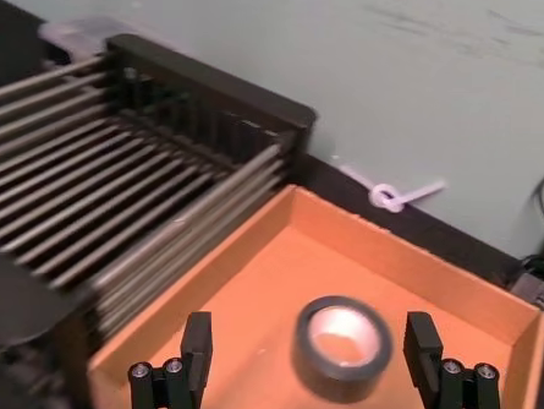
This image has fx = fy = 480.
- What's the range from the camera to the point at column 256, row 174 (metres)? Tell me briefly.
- Somewhere near 0.339 m.
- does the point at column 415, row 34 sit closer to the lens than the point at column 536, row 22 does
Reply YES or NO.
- NO.
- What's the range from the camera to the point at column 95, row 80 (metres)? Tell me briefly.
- The point at column 95, row 80 sits about 0.437 m away.
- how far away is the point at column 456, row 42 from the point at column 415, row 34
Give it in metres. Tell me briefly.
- Best guess: 0.034 m.
